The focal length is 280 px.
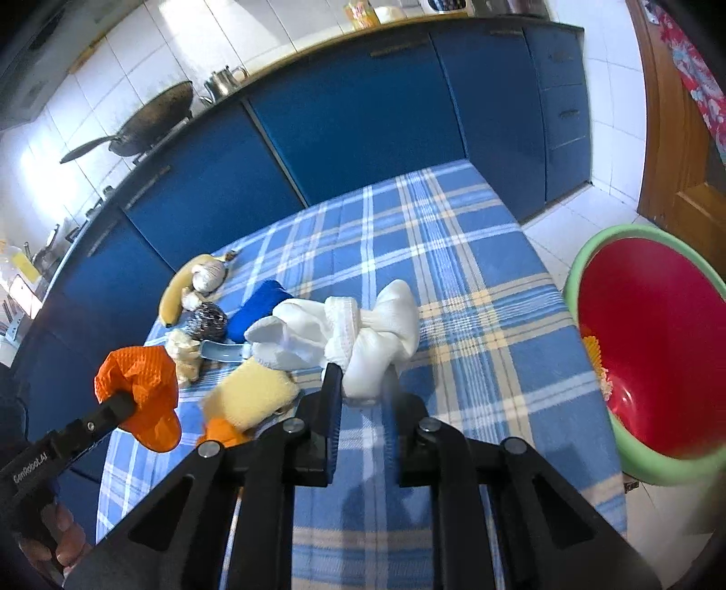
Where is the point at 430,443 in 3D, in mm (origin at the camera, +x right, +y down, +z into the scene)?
(19, 39, 68)

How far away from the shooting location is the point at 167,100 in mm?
455

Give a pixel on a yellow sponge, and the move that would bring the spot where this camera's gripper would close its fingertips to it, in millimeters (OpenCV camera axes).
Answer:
(249, 398), offset (-82, 35, 53)

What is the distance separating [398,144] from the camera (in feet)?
1.971

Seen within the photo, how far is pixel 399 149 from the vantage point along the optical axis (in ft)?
2.008

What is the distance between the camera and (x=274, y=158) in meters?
0.535

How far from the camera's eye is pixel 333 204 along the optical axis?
0.374 meters

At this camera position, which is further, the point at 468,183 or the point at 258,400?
the point at 468,183

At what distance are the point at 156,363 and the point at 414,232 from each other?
0.246 metres

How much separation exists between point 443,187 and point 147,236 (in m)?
0.652

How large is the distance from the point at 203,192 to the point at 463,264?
0.571 meters

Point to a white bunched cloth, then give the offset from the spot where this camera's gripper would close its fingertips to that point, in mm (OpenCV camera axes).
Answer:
(363, 327), offset (0, -24, -6)

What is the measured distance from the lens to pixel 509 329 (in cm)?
16.4

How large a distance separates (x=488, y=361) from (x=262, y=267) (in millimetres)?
283

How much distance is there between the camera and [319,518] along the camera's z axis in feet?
0.423

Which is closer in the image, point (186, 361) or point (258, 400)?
point (258, 400)

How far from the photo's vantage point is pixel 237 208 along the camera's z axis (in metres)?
0.573

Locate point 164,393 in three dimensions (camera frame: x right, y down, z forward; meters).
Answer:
(-0.130, 0.061, 0.143)

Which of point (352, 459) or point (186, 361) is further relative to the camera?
point (186, 361)
